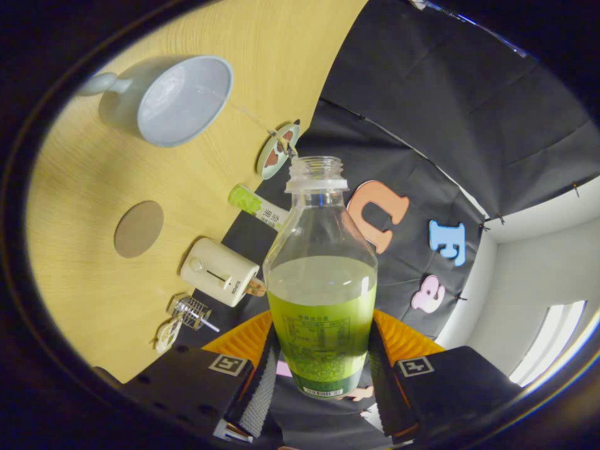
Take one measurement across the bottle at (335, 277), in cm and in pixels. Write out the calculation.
Actual span ≈ 5.8 cm
Opposite edges: (265, 277), (376, 277)
Span in the image = 376 - 265 = 111 px
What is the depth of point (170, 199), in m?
0.319
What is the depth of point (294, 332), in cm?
9.4
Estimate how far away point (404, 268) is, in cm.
95.7
